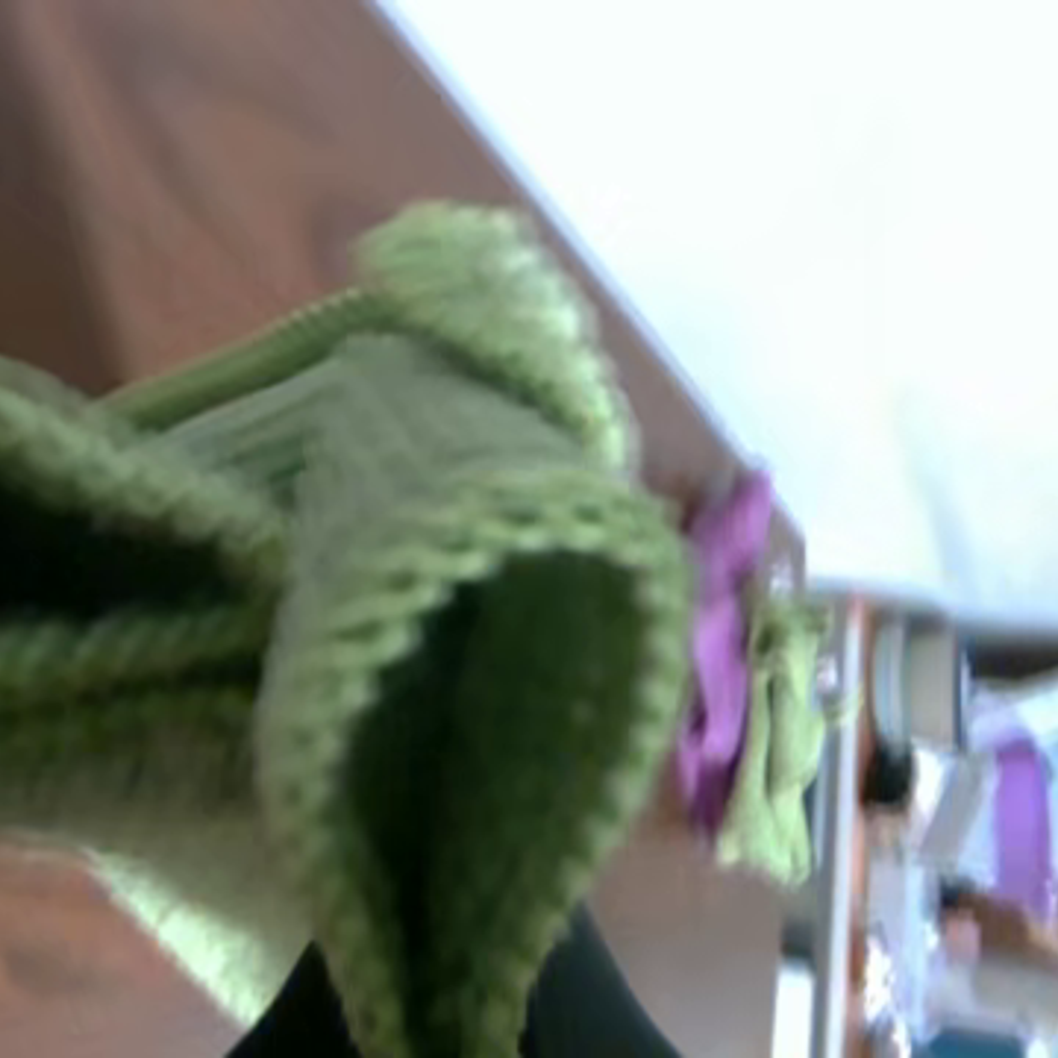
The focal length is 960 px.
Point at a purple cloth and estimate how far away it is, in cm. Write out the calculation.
Pixel: (730, 524)
Edges: (694, 825), (734, 483)
Apparent size = √((734 − 694)² + (825 − 483)²) = 344 px
True size ≈ 24.5 cm
Distance = focal length × true size / apparent size = 960 × 24.5 / 344 = 68.4 cm
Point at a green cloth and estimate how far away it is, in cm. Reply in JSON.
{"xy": [227, 627], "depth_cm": 7.6}
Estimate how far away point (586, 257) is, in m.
0.54
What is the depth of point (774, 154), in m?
0.47
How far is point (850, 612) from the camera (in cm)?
126.7
